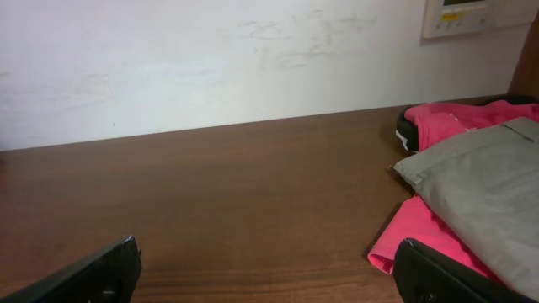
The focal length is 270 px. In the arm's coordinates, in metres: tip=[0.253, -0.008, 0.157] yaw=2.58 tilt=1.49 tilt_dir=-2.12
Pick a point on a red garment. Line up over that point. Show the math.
Red garment: at (442, 120)
Going straight down, the gripper lands: below the picture
Gap right in the picture: about 0.258 m
Gap up in the picture: about 0.326 m
Picture right, in the arm's axes = (cos(yaw), sin(yaw)) = (cos(2.58), sin(2.58)) = (-0.846, 0.533)
Picture up, in the arm's axes = (-sin(yaw), cos(yaw)) = (-0.533, -0.846)
Move = gap right * picture right + gap up * picture up = 0.258 * (-0.846, 0.533) + 0.326 * (-0.533, -0.846) = (-0.392, -0.138) m
New position = tip + move = (0.253, -0.008) + (-0.392, -0.138) = (-0.139, -0.146) m
Distance to move = sqrt((-0.392)^2 + (-0.138)^2) = 0.416 m
Lined up to begin with (within 0.02 m)? 0.416 >= 0.02, so no
